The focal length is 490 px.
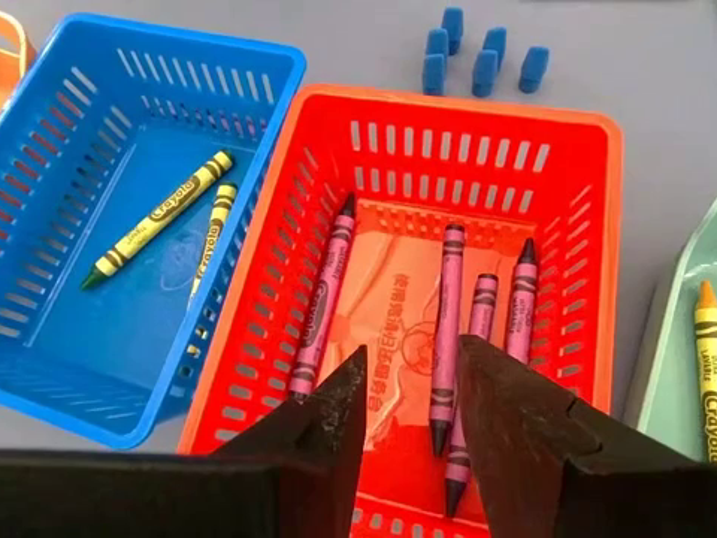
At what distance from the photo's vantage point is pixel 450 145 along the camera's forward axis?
182 millimetres

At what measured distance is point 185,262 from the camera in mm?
217

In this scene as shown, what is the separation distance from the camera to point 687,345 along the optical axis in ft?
0.596

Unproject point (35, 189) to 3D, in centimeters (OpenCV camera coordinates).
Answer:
(-13.6, -3.4, 20.2)

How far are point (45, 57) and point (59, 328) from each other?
0.114 metres

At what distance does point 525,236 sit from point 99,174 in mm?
198

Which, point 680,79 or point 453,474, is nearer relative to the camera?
point 453,474

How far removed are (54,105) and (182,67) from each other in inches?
2.22

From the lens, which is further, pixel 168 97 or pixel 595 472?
pixel 168 97

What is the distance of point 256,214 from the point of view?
0.160 meters

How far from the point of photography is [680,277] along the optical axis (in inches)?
6.12

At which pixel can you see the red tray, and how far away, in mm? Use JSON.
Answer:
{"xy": [575, 166], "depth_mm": 172}

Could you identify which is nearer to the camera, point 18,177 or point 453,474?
point 453,474

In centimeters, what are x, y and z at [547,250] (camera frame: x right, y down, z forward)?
(7.3, -0.7, 18.8)

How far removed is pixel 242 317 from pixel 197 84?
118mm

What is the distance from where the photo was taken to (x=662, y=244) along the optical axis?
20.0 cm

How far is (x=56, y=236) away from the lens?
0.707 ft

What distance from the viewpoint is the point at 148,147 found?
242 millimetres

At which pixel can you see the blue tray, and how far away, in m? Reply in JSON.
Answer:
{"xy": [24, 301], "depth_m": 0.207}
